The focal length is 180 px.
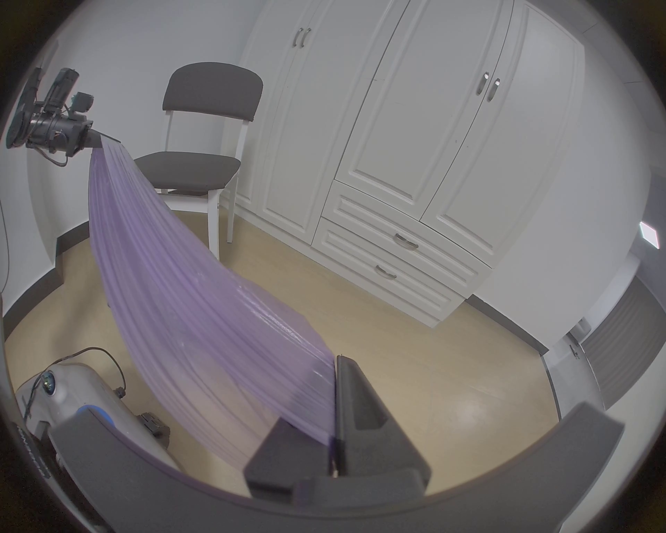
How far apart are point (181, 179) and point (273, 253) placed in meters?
0.619

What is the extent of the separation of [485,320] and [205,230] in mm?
2069

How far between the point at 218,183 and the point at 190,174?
0.091 metres

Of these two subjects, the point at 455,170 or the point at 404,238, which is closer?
the point at 455,170

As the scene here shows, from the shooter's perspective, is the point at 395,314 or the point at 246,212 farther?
the point at 246,212

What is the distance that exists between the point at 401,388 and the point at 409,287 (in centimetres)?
44.8

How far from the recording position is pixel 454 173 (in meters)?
0.538

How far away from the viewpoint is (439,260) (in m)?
0.698

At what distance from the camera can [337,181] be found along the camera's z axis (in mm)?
728

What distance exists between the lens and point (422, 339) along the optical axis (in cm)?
80.3

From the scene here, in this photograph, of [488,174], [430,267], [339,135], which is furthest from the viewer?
[430,267]

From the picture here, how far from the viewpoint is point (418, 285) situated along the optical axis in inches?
31.22

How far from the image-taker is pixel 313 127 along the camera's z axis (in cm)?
65.2

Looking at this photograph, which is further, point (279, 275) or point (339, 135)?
point (279, 275)

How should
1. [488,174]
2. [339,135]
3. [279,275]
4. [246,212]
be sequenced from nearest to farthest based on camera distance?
1. [488,174]
2. [339,135]
3. [279,275]
4. [246,212]

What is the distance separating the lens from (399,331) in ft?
2.618

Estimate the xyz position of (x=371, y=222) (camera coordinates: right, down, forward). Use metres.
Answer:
(0.163, -0.191, 0.750)

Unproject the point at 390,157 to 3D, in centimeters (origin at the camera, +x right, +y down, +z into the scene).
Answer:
(21.9, -41.8, 60.7)

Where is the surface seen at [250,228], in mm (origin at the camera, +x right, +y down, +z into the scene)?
(-504, -238, 1027)

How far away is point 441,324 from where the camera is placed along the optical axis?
938 millimetres

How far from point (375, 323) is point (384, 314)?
9.1 centimetres

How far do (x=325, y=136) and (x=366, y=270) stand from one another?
634mm

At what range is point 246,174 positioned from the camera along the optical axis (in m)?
0.894
